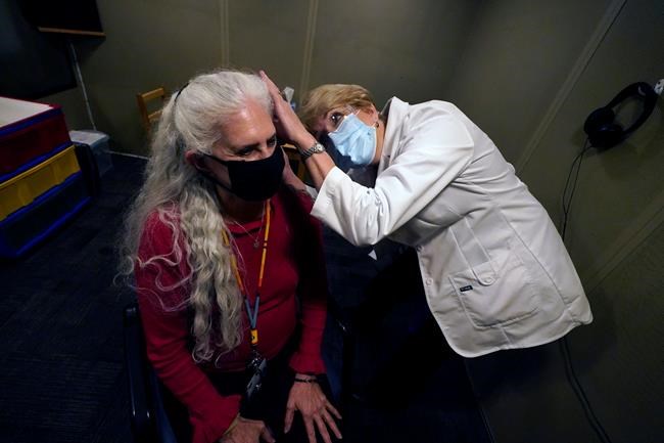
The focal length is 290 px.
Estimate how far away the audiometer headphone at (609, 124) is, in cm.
93.0
